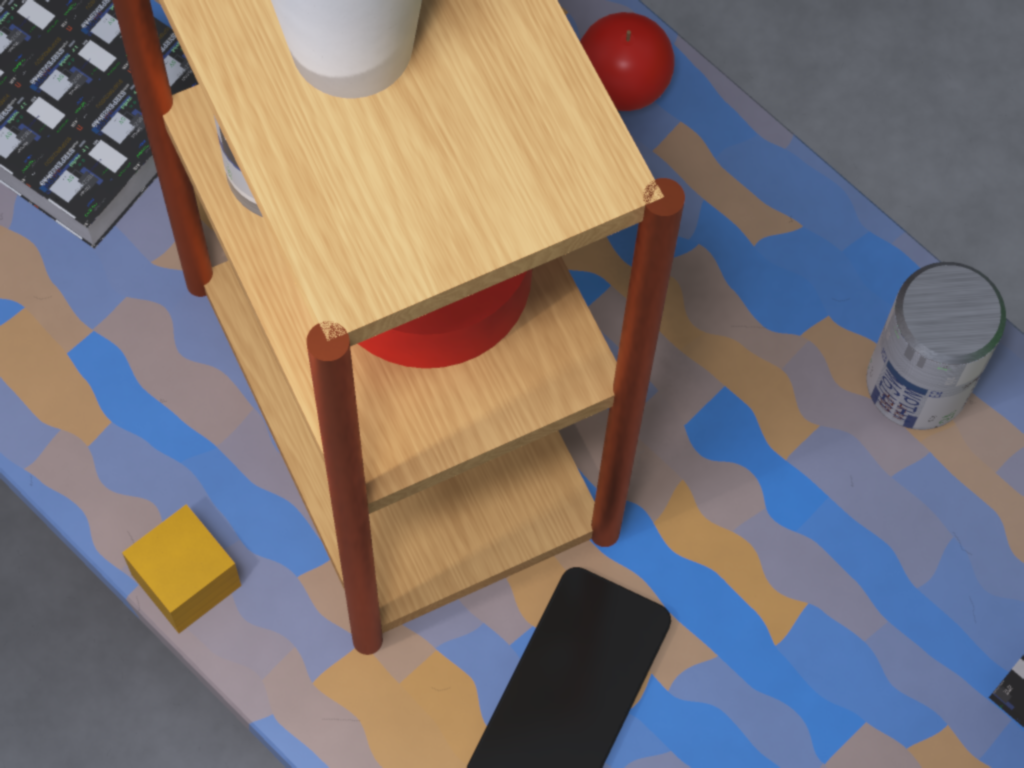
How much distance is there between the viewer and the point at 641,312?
1.22m

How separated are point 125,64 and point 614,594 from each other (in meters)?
0.47

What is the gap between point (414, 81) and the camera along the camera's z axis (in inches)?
44.58

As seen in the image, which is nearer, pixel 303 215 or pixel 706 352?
pixel 303 215

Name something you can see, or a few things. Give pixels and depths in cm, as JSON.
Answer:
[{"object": "cube", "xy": [182, 568], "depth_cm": 151.2}]

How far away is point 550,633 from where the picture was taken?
1543 millimetres

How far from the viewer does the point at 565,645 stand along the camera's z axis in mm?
1541

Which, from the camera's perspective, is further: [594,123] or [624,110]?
[624,110]

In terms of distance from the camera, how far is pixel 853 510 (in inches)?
62.34

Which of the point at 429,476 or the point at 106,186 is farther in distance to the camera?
the point at 106,186

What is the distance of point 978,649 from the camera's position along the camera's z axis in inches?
61.15

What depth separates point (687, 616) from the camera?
1.56 meters

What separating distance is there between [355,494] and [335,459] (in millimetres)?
56

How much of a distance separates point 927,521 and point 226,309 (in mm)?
460

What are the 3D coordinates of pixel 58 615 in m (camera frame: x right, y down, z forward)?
(-0.444, 0.227, 2.486)

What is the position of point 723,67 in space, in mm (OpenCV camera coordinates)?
(226, -339, 2713)

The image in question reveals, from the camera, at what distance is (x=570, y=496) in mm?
1566

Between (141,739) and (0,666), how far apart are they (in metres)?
0.16
